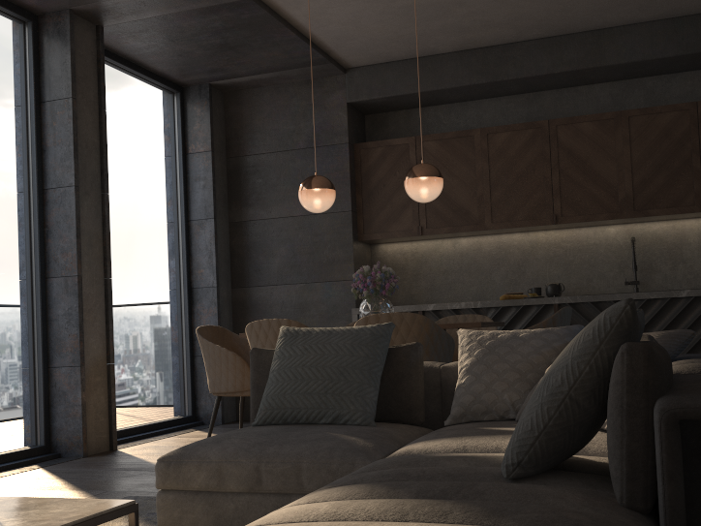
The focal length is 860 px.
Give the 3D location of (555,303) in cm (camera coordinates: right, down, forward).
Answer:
(161, 32, 671)

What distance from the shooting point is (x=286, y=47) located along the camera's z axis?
681 cm

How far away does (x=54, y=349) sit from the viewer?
18.7ft

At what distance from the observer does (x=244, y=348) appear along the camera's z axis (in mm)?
5767

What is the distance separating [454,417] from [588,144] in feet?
14.1

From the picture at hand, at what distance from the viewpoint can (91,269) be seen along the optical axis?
5870 millimetres

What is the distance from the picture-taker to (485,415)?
3.23m

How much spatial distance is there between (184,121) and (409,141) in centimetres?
201

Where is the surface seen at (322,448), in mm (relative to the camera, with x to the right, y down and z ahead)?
(-93, 629, 2866)

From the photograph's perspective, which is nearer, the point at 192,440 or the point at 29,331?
the point at 29,331

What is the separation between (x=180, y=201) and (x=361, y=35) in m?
2.17

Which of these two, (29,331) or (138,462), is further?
(29,331)

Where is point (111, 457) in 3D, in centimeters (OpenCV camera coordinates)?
(-156, 127, 553)

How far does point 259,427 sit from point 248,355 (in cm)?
243

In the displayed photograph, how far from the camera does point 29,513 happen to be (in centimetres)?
211

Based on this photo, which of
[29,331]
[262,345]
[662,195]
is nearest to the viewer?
[262,345]

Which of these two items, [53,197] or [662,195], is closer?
[53,197]

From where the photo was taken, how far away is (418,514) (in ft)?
5.32

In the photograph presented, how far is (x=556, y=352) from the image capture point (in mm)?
3296

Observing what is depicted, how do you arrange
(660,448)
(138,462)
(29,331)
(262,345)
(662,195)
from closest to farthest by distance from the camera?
(660,448)
(262,345)
(138,462)
(29,331)
(662,195)

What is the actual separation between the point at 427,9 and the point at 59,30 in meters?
2.57

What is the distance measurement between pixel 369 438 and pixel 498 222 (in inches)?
174

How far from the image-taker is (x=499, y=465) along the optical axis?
2195mm
